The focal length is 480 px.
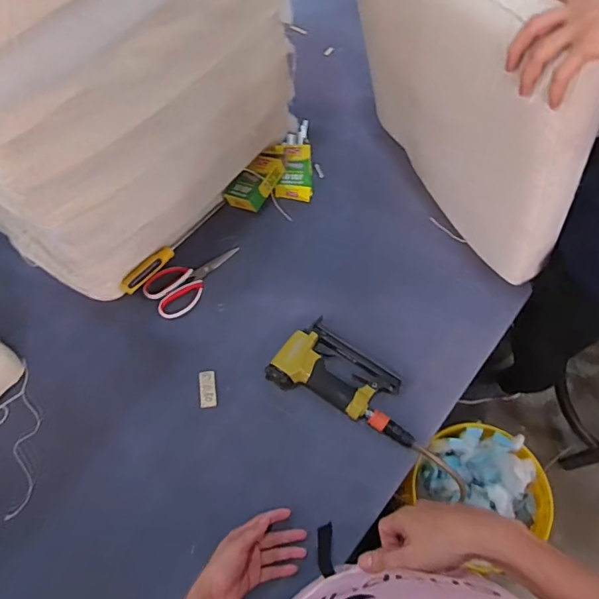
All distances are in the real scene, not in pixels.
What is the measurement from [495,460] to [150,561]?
2.635 feet

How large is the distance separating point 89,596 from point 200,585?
7.63 inches

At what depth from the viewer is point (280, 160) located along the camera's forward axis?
0.95 meters

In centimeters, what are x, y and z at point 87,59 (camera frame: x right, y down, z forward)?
(-24.1, -27.3, 54.7)

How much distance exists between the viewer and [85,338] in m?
0.83

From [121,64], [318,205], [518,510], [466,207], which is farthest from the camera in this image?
[518,510]

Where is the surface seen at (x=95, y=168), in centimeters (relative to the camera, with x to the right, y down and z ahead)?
(-27.4, -17.5, 64.5)

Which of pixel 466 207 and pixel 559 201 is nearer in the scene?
pixel 559 201

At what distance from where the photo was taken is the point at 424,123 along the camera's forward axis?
0.83 metres

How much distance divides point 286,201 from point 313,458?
498mm

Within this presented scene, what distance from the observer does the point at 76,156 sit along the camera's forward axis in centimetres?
60.9

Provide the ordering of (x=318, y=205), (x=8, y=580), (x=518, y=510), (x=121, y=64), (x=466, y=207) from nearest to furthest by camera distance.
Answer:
(x=121, y=64) → (x=8, y=580) → (x=466, y=207) → (x=318, y=205) → (x=518, y=510)

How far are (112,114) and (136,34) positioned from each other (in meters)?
0.10

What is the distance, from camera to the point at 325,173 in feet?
3.33

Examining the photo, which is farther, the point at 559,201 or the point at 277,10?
the point at 277,10

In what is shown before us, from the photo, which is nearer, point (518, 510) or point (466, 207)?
point (466, 207)

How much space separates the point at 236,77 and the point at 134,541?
731 millimetres

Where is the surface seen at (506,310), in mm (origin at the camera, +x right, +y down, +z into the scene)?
(382, 20, 887)

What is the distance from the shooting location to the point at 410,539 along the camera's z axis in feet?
1.57

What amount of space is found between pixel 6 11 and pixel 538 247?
0.76 m

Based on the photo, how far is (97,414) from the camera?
76.7cm

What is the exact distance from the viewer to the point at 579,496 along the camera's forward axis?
1457 mm

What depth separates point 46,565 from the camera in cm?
69.3
